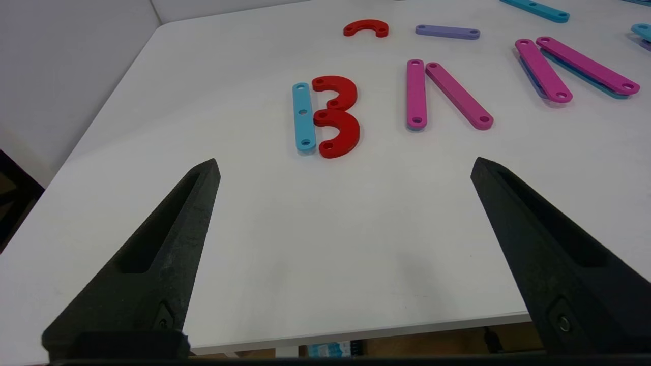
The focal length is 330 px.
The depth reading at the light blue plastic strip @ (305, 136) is 13 inches.
